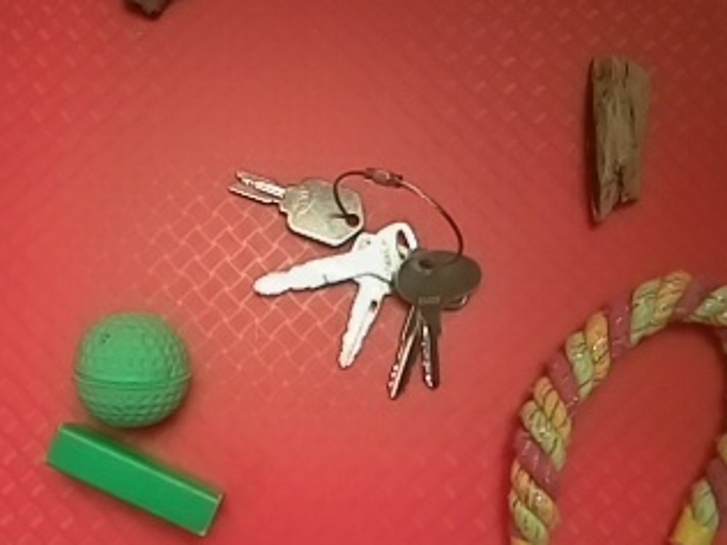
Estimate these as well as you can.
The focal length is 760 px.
[request] Could you check if the keys near (366, 265) is closer to the camera than 20 cm? Write 1 for yes and 0 for no. (Use N/A if it's out of view.)
[reply] 0
[request] camera to the spot at pixel (215, 316) distance pls
Tell me briefly.
[reply] 31.5 cm, roughly.
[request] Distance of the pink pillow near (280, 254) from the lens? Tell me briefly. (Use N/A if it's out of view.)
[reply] N/A
